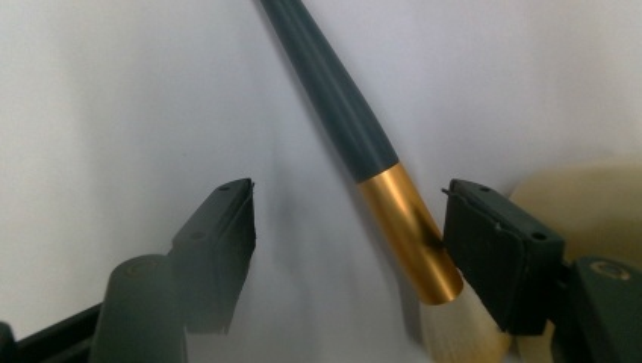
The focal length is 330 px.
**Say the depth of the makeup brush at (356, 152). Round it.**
0.11 m.

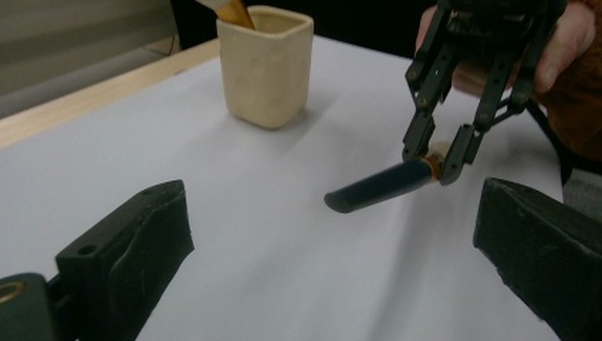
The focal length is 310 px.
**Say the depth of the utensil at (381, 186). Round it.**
0.17 m.

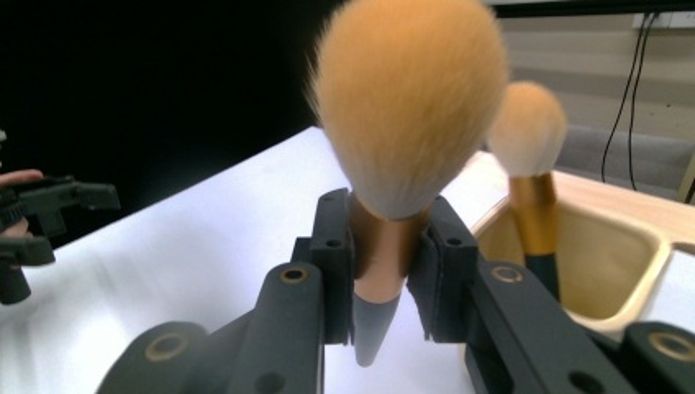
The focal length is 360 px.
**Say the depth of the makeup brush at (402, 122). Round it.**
0.06 m.

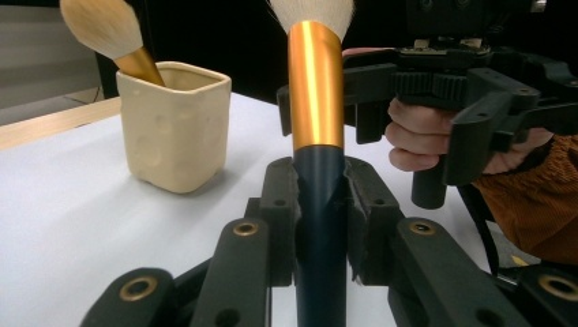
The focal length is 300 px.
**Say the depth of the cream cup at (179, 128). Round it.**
0.25 m.

